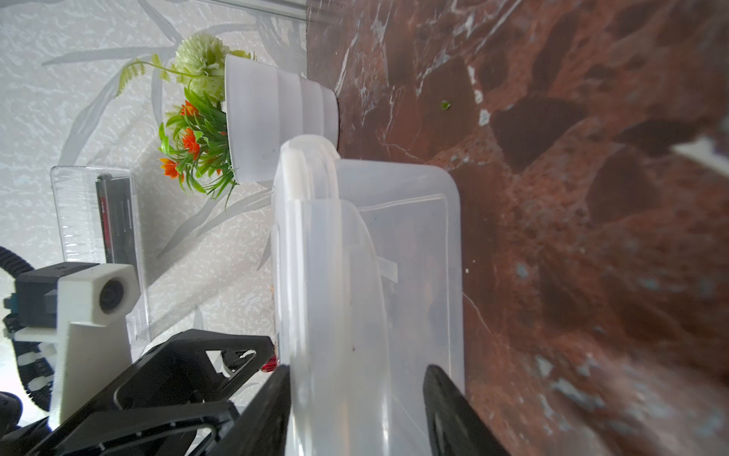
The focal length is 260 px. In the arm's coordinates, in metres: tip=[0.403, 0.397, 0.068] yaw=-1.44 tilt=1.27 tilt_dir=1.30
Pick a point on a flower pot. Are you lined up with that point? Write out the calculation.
Flower pot: at (279, 106)
Going straight down, the gripper lands at: (357, 375)
Error right in the picture ~ -0.195 m
Error up in the picture ~ 0.152 m
Picture right, in the arm's axes = (cos(yaw), sin(yaw)) = (cos(-1.44), sin(-1.44)) = (0.130, -0.991)
Picture up, in the arm's axes = (-sin(yaw), cos(yaw)) = (0.991, 0.130)
Move = error right * picture right + error up * picture up = -0.195 * (0.130, -0.991) + 0.152 * (0.991, 0.130) = (0.125, 0.213) m
New position = tip + move = (0.403, 0.397) + (0.125, 0.213) = (0.528, 0.610) m
Length of the move = sqrt(0.125**2 + 0.213**2) = 0.247 m
Lined up (within 0.02 m)? 0.247 >= 0.02, so no
